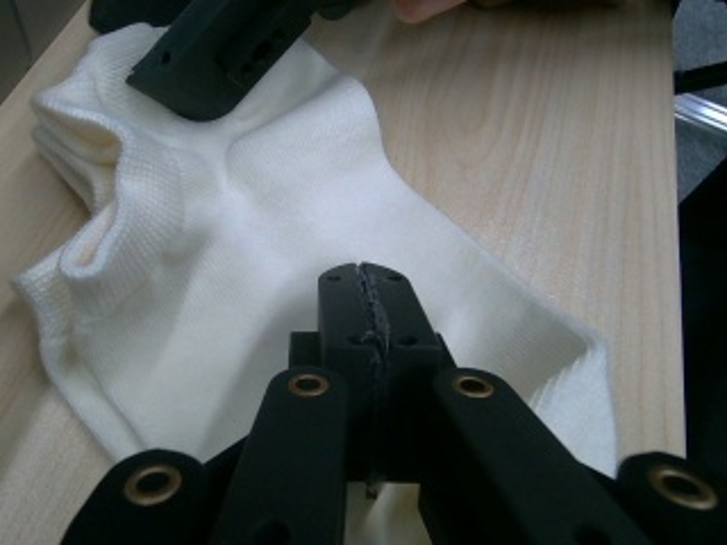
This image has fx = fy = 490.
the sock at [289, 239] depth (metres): 0.105
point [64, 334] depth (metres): 0.093
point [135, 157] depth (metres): 0.082
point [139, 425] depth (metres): 0.087
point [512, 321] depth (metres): 0.112
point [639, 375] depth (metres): 0.133
